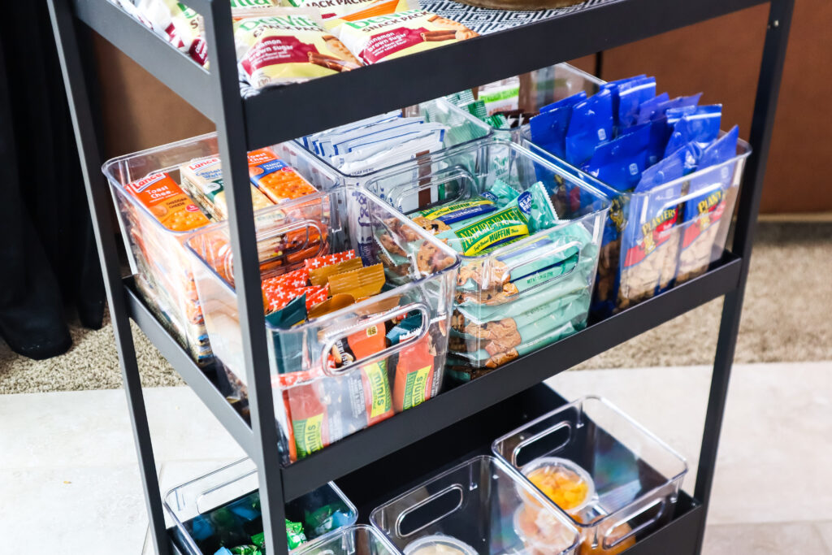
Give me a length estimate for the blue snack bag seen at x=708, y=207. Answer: ~0.14 metres.
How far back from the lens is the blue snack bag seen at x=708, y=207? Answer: ~1.24 metres.
